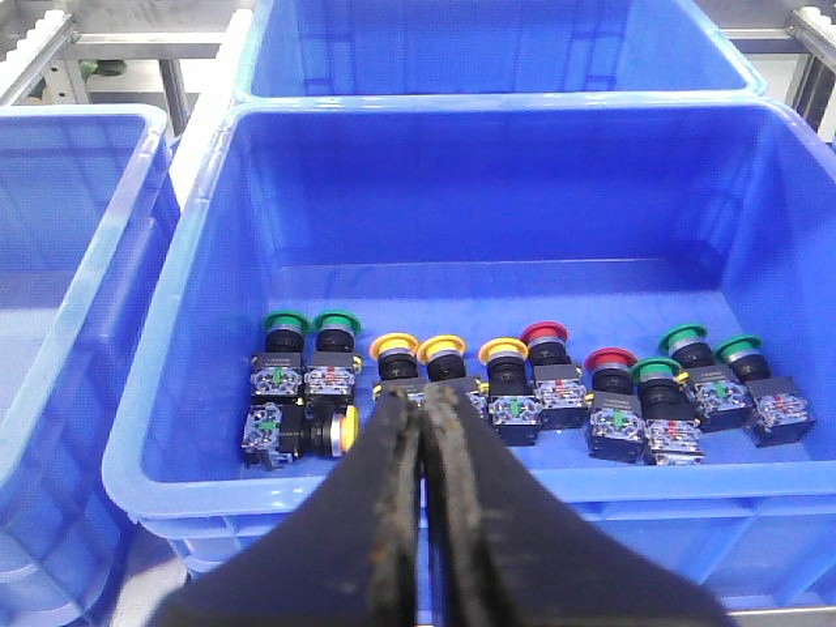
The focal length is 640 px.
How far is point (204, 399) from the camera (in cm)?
36.6
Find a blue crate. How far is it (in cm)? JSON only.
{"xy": [308, 46], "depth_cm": 76.9}
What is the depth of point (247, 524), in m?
0.27
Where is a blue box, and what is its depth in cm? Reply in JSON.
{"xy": [622, 221], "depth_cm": 56.7}
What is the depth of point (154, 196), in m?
0.43
